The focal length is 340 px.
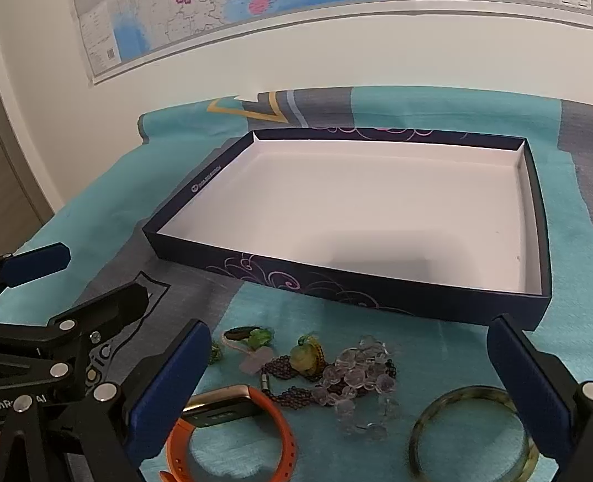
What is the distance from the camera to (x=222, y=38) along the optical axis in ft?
1.395

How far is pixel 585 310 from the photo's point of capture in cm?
14.3

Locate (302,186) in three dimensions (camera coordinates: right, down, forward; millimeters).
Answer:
(6, -51, 313)

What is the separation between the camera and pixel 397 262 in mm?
217

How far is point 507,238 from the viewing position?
20.4 cm

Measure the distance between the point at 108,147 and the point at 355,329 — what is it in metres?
0.820

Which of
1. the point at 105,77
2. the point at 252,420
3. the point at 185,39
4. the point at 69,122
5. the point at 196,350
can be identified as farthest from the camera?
the point at 69,122

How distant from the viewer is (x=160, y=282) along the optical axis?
0.262m

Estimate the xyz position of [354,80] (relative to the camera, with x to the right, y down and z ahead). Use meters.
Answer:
(0.067, -0.201, 0.385)

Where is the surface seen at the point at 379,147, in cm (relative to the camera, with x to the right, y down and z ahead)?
(8.0, -9.3, 31.8)

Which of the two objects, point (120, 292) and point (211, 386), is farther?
point (211, 386)

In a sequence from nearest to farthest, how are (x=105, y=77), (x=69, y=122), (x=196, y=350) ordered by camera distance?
(x=196, y=350) → (x=105, y=77) → (x=69, y=122)

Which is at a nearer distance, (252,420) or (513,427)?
(513,427)

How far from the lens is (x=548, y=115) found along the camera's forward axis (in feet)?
0.901

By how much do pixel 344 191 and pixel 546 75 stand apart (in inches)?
10.55

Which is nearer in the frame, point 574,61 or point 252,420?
point 252,420

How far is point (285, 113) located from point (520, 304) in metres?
0.386

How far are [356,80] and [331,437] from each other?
385 mm

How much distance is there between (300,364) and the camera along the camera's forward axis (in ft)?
0.560

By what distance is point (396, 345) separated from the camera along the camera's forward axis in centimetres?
17.2

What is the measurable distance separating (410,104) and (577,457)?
38.4cm

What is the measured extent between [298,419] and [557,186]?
0.890 feet

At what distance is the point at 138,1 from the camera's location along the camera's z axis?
0.435m
